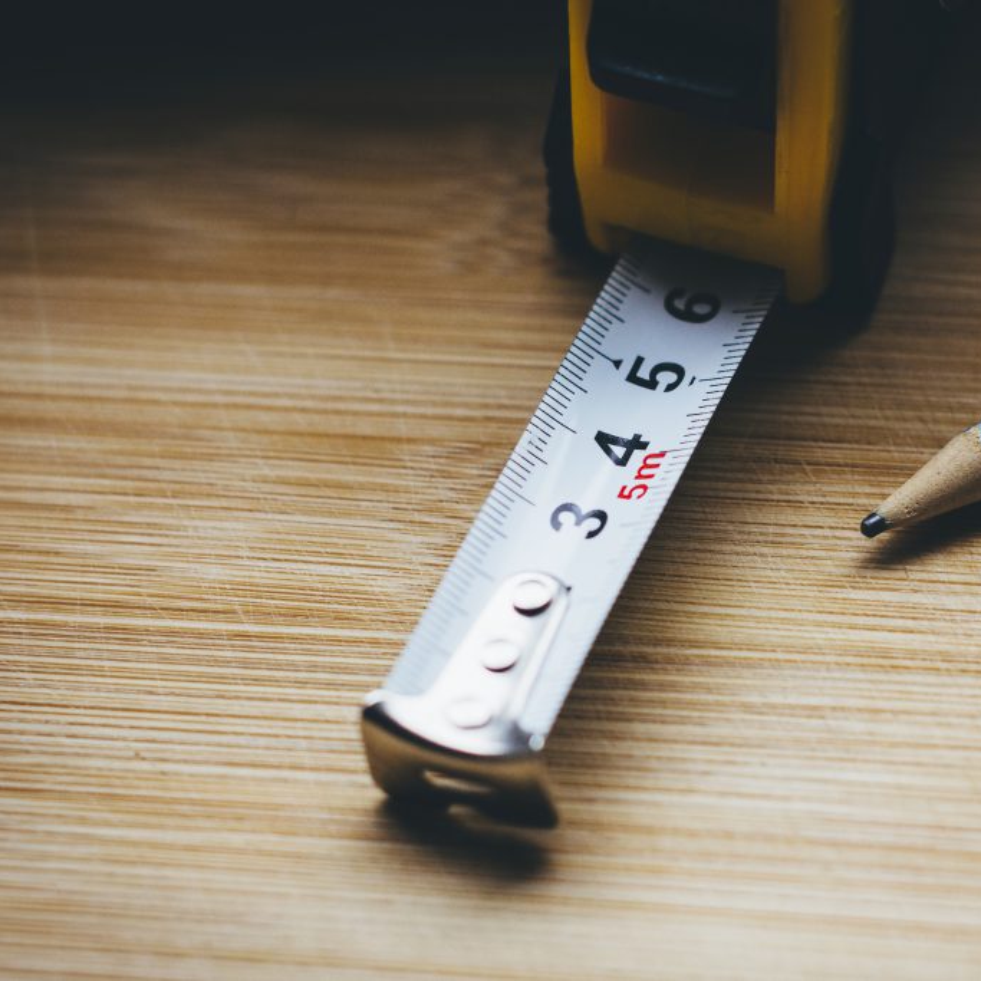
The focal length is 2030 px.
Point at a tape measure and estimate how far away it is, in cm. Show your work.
Location: (560, 536)
Edges: (424, 796), (711, 257)
Size in the image = sqrt((711 - 424)**2 + (796 - 257)**2) = 611 px
Actual size ~ 5.8 cm
Distance from the camera = focal length * actual size / size in the image = 2030 * 5.8 / 611 = 19.3 cm
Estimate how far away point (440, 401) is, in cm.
21.4
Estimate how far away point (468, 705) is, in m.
0.181
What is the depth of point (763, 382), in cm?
21.5
